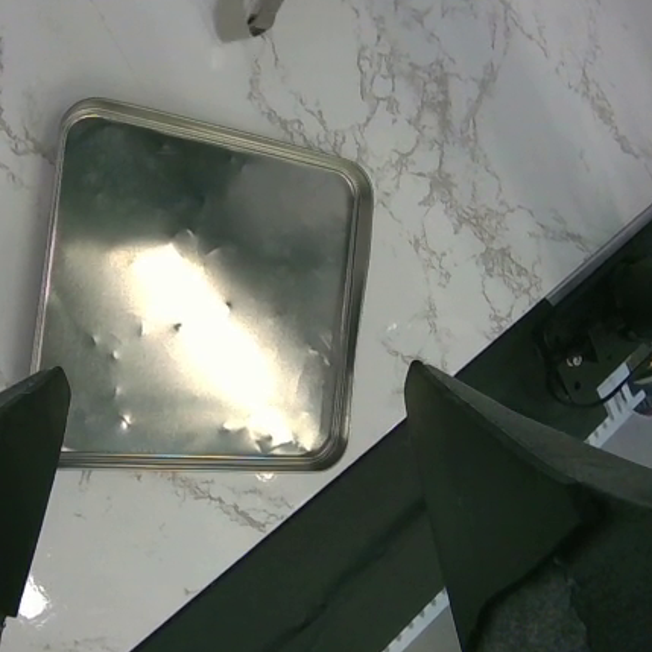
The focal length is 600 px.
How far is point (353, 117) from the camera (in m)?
0.368
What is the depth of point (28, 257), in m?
0.295
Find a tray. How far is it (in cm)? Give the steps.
Location: (205, 275)
Edge pixels: (182, 467), (220, 128)
Size in the image = sqrt((220 - 182)^2 + (467 - 128)^2) = 341 px
Actual size: about 18.8 cm
Distance from the camera = focal length * actual size / size in the image = 600 * 18.8 / 341 = 33.1 cm
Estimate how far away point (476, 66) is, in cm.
40.6
